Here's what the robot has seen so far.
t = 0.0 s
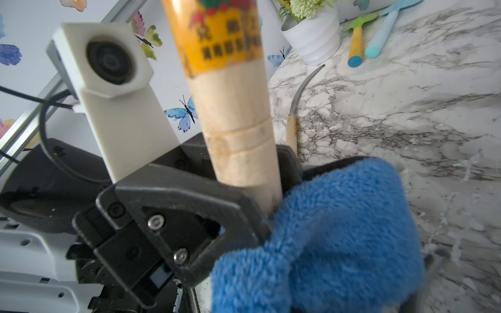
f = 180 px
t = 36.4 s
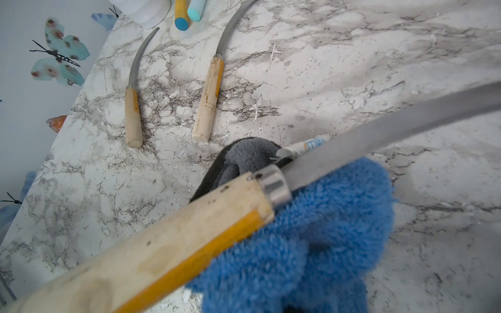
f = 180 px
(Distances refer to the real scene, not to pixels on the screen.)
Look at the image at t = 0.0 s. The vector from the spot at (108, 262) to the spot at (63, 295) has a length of 0.253m.
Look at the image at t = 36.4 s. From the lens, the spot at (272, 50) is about 0.263m away.
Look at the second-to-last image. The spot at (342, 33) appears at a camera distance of 0.464m.
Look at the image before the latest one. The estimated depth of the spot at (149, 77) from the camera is 0.097m.
